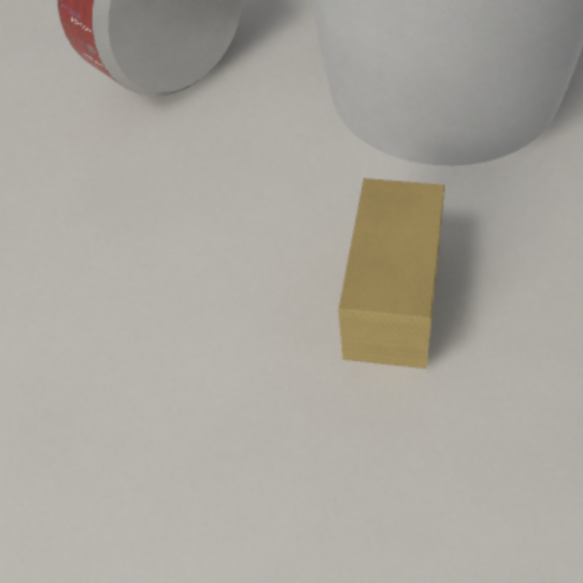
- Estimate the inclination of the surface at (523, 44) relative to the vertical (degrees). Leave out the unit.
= 2
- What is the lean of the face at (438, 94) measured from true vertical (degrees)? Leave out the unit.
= 3
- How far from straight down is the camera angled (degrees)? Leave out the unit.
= 36
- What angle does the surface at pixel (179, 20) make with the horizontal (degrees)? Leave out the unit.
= 90
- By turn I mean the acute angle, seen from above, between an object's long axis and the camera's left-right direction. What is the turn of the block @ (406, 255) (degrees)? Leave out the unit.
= 79
